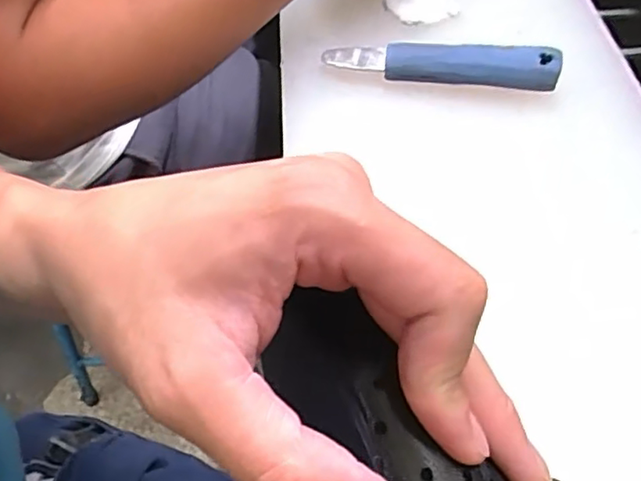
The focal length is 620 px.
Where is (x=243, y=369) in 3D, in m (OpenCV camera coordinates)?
(-0.020, 0.034, 0.162)

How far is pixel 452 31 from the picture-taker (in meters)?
0.482

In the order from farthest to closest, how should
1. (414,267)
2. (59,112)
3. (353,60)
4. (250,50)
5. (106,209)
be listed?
1. (250,50)
2. (353,60)
3. (59,112)
4. (106,209)
5. (414,267)

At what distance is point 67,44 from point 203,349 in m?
0.285

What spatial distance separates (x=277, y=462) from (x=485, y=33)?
0.434 m

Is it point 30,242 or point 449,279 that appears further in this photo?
point 30,242

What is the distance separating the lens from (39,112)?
38.8 centimetres

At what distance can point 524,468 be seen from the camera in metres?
0.183

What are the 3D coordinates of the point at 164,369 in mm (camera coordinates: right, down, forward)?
(-40, 33, 159)

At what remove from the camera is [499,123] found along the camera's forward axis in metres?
0.444

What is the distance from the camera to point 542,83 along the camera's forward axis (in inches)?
16.16

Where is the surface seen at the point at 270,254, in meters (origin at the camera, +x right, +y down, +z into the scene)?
(-0.013, 0.004, 0.162)

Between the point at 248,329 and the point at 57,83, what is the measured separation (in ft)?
0.933

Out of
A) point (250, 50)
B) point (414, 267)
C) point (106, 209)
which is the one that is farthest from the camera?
point (250, 50)

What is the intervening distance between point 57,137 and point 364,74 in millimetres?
208

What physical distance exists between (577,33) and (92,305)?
0.436m

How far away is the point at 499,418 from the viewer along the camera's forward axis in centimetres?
18.3

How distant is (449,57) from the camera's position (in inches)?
16.31

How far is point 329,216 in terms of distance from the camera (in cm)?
15.9

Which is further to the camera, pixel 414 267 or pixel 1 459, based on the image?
pixel 1 459

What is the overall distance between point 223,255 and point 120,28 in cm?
26.9

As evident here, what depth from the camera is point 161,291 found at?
16.3 cm

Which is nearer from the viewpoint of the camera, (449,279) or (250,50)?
(449,279)
